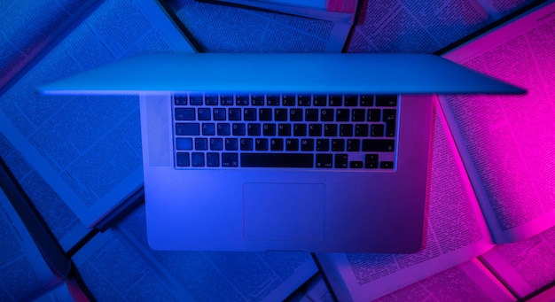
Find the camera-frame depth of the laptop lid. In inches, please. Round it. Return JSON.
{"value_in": 14}
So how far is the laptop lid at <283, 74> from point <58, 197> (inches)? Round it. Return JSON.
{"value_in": 12}
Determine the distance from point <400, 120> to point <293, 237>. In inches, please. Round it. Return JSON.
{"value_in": 6}
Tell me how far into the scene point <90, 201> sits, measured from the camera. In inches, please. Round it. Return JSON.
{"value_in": 18}
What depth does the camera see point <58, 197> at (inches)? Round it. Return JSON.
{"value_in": 19}
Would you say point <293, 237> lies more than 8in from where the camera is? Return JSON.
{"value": true}
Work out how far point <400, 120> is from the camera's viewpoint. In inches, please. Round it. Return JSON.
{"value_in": 15}
